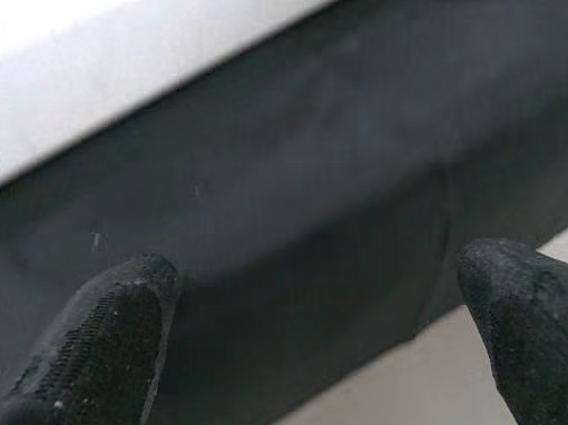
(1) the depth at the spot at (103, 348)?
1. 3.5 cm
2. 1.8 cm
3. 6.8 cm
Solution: 3
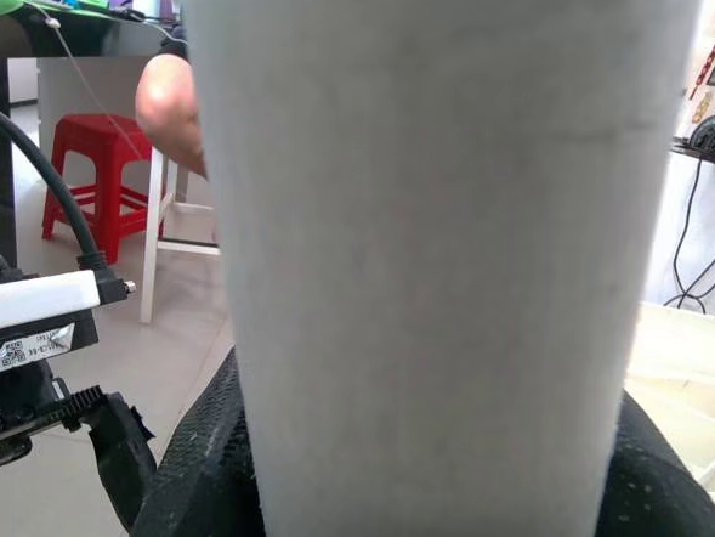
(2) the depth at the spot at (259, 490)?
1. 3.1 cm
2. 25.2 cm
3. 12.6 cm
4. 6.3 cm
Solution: 4
